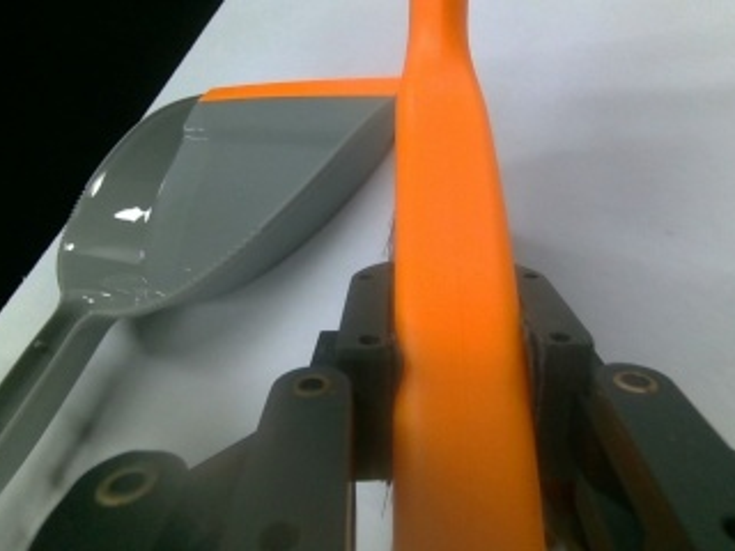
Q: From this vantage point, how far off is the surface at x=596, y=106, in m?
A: 0.159 m.
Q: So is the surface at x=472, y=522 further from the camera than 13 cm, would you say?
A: No.
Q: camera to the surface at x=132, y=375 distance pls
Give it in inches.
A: 9.1 in.
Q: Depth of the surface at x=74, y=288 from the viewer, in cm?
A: 22.4 cm.
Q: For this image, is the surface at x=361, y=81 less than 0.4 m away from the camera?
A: Yes.
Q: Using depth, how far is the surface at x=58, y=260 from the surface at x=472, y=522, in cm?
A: 23.8 cm.
